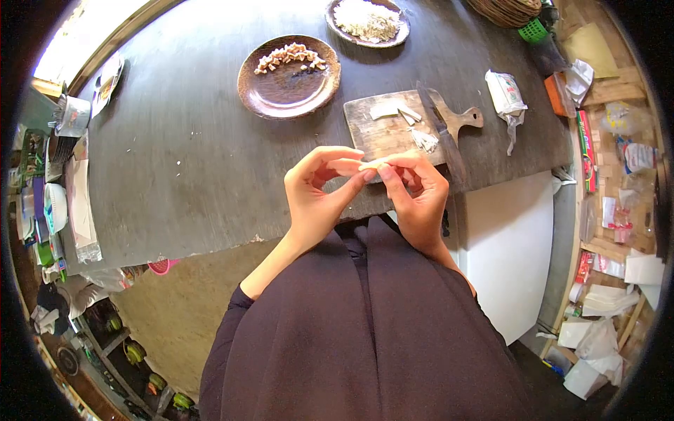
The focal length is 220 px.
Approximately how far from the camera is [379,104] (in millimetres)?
366

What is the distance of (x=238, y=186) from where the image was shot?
37.9 centimetres

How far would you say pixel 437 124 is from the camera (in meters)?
0.378

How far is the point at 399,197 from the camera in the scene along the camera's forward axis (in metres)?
0.219

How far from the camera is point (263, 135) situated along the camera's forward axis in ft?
1.211

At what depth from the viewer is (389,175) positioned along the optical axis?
0.719 feet

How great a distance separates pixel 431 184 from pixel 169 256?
54.3 centimetres

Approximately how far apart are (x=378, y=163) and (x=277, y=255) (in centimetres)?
17.7

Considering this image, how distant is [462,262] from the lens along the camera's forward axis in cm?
57.7

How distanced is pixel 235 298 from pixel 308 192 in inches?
9.72

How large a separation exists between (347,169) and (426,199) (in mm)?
91

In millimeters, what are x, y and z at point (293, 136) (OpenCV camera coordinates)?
(-87, -131, 377)

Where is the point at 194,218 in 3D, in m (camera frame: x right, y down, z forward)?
(-0.302, 0.022, 0.376)

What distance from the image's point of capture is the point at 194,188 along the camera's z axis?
370mm

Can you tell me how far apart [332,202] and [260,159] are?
22.3cm

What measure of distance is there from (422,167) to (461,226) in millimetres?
459

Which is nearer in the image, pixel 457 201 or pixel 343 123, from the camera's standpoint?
pixel 343 123

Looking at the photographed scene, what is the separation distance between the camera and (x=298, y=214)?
0.773 feet

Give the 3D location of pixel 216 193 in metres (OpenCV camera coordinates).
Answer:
(-0.241, -0.030, 0.375)
